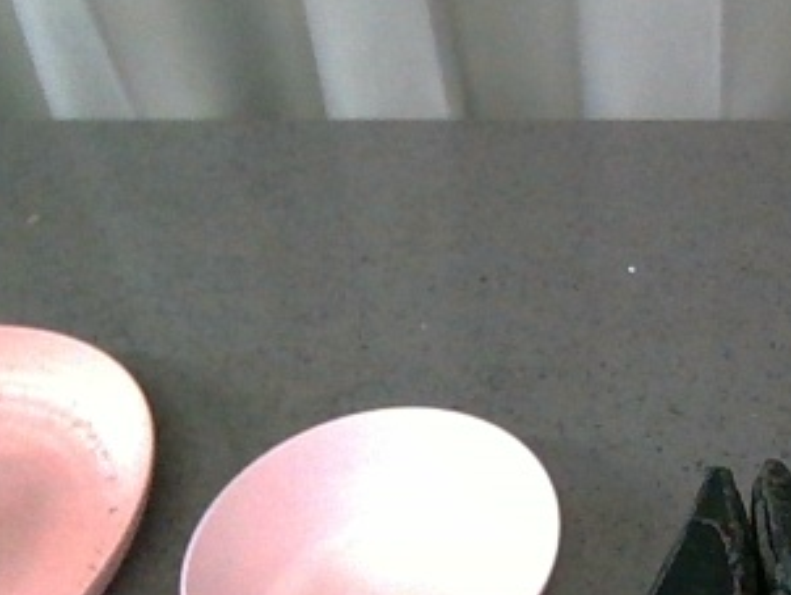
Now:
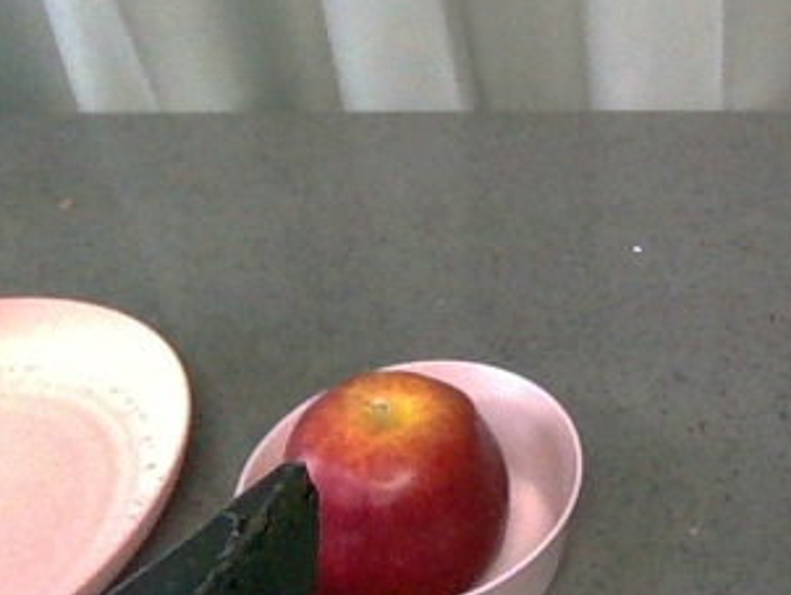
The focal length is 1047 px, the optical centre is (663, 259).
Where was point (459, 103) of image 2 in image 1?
[447, 110]
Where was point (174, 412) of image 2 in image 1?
[137, 450]
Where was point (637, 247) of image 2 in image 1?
[632, 267]
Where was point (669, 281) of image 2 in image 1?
[664, 305]
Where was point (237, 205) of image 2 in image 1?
[213, 221]
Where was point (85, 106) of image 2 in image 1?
[57, 112]
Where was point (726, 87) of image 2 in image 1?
[725, 94]
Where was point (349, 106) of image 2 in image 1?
[332, 113]
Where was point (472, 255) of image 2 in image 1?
[458, 276]
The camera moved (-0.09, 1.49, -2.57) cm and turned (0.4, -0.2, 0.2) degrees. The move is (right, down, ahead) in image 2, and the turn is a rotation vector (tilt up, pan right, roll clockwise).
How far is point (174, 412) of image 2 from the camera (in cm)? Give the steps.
In image 1: (137, 450)
Lens distortion: small
Corrected for the turn = (137, 450) rotated by (-0.4, 0.2, -0.2) degrees = (142, 459)
Shift in y = 459 - 412 = 47 px
Pixels from centre = 459 - 259 = 200 px
Depth = (focal length * move down - pixels from centre * move ahead) / shift = (1047 * 1.49 - 200 * (-2.57)) / 47 = (1560.03 - (-514)) / 47 = 2074.03 / 47 = 44.1 cm
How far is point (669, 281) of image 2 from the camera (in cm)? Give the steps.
In image 1: (664, 305)
Lens distortion: small
Corrected for the turn = (664, 305) rotated by (-0.4, 0.2, -0.2) degrees = (668, 312)
Shift in y = 312 - 281 = 31 px
Pixels from centre = 312 - 259 = 53 px
Depth = (focal length * move down - pixels from centre * move ahead) / shift = (1047 * 1.49 - 53 * (-2.57)) / 31 = (1560.03 - (-136.21)) / 31 = 1696.24 / 31 = 54.7 cm
